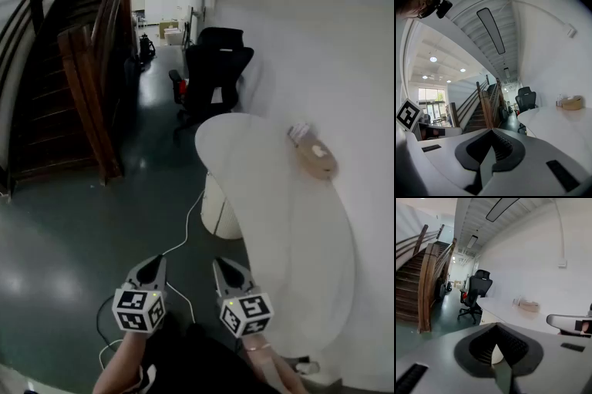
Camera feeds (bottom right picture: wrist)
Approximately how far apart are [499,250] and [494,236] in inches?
39.62

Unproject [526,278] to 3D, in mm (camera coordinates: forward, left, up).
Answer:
(954, -453, 243)

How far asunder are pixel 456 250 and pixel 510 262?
386.7 centimetres

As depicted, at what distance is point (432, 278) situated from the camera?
32.01 inches

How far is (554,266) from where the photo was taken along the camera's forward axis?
0.626 metres

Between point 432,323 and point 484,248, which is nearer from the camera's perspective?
point 432,323

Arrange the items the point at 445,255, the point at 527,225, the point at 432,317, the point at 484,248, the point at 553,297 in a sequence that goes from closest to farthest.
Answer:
the point at 553,297
the point at 527,225
the point at 432,317
the point at 445,255
the point at 484,248

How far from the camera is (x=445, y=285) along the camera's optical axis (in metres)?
2.205

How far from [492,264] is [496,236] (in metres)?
1.033

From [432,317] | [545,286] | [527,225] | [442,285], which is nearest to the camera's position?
[545,286]

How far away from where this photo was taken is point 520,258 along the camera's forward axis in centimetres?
105.5

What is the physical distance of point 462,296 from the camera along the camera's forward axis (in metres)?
1.557

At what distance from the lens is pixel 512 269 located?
1217 millimetres

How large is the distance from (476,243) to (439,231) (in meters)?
2.811

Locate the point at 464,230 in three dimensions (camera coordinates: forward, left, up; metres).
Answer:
(1.913, 1.084, 2.295)

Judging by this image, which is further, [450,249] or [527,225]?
[450,249]

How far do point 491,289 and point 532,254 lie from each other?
117.1 cm

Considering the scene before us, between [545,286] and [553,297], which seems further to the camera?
[545,286]

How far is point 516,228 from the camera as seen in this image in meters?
1.175

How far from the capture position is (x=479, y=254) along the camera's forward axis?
3.236m

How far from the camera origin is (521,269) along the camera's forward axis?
3.382ft

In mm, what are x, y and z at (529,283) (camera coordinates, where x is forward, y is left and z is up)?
(904, -475, 165)

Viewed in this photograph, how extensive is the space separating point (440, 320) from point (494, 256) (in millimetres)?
2014
